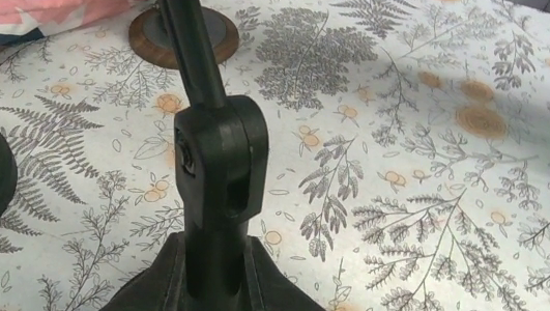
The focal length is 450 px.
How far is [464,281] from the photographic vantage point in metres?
0.260

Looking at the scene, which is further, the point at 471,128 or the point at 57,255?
the point at 471,128

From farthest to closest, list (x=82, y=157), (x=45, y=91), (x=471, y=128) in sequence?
(x=471, y=128) > (x=45, y=91) > (x=82, y=157)

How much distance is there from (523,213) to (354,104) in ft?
0.450

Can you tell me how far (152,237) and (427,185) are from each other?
0.184 meters

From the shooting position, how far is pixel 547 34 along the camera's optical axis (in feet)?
1.591

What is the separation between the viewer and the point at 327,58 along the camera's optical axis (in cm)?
39.7

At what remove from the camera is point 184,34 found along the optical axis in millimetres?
96

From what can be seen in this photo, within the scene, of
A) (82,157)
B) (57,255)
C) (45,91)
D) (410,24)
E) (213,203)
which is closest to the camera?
(213,203)

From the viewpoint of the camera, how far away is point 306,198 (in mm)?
284

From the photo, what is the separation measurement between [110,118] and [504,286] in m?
0.269

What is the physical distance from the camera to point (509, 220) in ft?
0.980

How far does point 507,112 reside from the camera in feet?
1.249

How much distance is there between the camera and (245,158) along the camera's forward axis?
10.3 cm

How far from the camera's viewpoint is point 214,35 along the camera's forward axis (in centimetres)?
38.0

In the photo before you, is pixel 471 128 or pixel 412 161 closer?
pixel 412 161

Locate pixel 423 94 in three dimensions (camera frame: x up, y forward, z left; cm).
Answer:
(4.8, 38.0, -11.9)

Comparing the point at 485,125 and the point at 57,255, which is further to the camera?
the point at 485,125

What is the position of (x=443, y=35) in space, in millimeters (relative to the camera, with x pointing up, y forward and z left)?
(114, 454, -160)

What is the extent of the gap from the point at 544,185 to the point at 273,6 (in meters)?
0.277

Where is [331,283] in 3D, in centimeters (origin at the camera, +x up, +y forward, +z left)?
(-7.0, 24.4, -3.1)

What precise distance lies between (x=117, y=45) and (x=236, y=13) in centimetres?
12.0

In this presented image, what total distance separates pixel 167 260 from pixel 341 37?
0.347 meters
